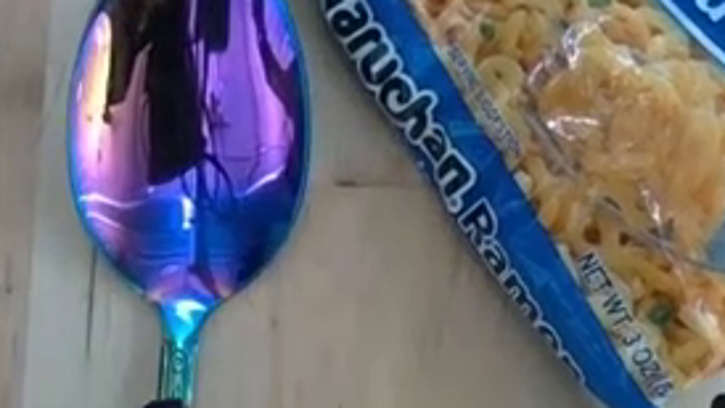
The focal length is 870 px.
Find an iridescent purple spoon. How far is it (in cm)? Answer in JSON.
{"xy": [191, 128], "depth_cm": 14.5}
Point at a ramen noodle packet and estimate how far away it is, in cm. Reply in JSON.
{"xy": [649, 22], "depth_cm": 15.2}
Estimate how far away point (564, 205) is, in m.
0.152
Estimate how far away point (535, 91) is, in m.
0.154
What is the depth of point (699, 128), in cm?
14.8
